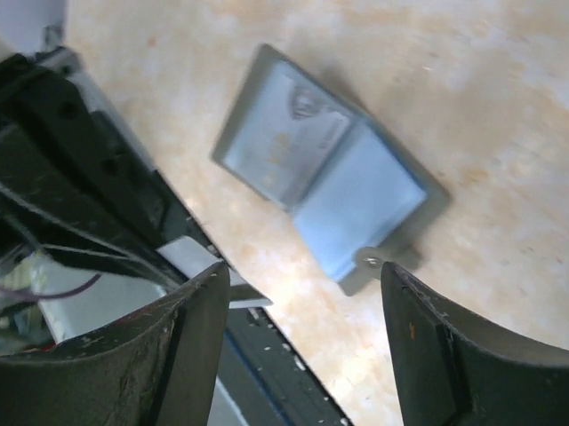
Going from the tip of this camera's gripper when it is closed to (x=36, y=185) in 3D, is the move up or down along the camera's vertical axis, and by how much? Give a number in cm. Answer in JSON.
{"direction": "up", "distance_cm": 3.3}

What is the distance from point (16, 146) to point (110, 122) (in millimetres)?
391

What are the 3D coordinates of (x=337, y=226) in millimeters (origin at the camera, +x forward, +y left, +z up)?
(262, -37, -9)

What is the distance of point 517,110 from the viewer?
0.18 m

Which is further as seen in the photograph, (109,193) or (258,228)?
(258,228)

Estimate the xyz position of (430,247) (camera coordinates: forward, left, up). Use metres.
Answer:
(0.229, -0.090, -0.021)

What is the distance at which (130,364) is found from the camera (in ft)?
0.23

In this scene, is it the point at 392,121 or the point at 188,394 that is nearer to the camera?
the point at 188,394

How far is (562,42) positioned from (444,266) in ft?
0.43

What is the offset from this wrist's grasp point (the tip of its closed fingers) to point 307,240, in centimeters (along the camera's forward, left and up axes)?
(13.4, -0.9, 0.2)

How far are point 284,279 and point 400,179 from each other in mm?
147

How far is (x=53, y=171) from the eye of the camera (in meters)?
0.17

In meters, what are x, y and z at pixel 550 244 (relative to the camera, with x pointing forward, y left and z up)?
(0.183, -0.135, -0.016)

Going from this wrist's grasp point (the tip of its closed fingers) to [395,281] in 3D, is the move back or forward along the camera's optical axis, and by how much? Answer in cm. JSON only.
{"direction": "back", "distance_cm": 2.7}

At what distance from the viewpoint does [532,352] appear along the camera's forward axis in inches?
2.48

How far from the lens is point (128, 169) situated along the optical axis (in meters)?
0.48

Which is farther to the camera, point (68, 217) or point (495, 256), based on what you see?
point (495, 256)

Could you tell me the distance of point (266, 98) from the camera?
0.834ft

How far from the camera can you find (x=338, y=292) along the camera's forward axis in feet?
0.94

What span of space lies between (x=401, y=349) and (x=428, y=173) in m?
0.14

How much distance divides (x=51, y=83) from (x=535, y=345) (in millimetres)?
188

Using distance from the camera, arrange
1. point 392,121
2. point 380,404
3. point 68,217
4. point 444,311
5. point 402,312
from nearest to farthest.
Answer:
point 444,311, point 402,312, point 68,217, point 392,121, point 380,404

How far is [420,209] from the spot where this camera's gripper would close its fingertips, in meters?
0.10

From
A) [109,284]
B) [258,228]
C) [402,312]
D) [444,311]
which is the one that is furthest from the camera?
[109,284]

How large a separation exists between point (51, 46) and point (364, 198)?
601 mm

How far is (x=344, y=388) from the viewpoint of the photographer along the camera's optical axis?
0.979 feet

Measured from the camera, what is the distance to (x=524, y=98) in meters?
0.18
